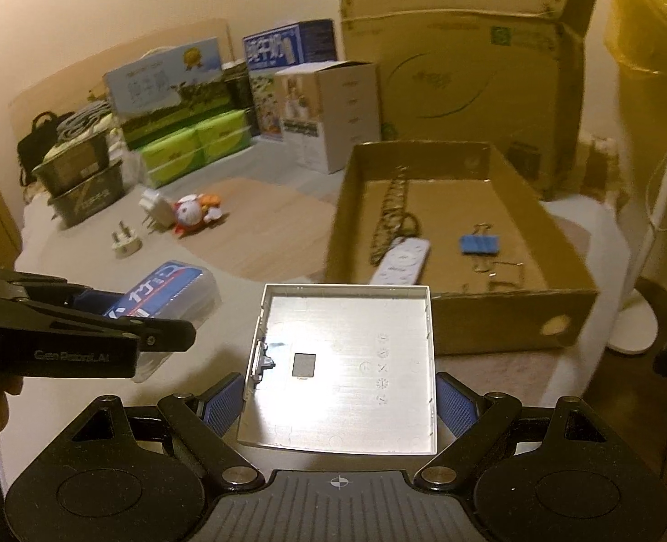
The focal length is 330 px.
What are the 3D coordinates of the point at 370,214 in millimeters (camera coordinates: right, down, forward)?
(48, -73, 433)

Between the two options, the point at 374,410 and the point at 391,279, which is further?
the point at 391,279

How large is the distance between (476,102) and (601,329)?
0.357 metres

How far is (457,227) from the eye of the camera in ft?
1.278

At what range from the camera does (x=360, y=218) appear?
0.426m

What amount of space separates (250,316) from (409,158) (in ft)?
1.089

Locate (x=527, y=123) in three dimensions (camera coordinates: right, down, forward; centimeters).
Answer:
(26.8, -21.1, 38.8)

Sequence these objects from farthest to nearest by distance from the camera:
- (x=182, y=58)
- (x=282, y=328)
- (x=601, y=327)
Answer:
(x=182, y=58) > (x=601, y=327) > (x=282, y=328)

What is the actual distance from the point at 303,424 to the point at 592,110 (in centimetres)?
110.4

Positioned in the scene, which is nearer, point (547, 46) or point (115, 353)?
point (115, 353)

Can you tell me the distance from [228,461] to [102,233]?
0.637 m

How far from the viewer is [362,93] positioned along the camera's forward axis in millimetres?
525

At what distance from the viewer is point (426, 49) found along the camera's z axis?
432 mm

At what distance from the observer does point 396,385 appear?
130 mm

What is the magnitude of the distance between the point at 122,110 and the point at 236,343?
61.9cm

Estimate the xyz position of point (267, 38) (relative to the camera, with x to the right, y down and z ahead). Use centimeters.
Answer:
(-14.2, -50.3, 59.7)

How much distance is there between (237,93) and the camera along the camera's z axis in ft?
2.505

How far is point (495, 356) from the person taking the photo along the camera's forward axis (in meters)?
0.243

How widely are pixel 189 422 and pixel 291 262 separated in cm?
30.7

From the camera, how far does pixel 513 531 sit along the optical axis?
0.116ft

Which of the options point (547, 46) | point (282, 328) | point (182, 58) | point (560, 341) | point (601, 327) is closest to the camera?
point (282, 328)

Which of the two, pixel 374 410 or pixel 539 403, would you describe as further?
pixel 539 403

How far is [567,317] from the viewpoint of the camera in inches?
8.39
